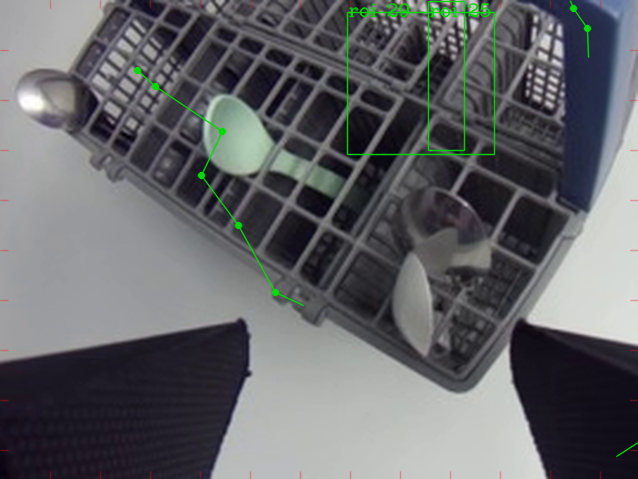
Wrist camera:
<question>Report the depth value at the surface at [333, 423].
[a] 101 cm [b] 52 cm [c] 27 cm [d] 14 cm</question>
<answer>c</answer>
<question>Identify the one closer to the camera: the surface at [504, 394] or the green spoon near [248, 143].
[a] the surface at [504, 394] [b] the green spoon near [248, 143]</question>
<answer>b</answer>
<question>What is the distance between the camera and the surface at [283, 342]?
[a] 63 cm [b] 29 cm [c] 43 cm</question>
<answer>b</answer>
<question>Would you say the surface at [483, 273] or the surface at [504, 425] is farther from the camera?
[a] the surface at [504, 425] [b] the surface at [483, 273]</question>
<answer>a</answer>
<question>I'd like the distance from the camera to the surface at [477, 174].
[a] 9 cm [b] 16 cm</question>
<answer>b</answer>
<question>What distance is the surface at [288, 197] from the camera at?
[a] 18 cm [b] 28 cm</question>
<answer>a</answer>
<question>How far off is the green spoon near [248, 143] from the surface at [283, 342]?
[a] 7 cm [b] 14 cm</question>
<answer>b</answer>
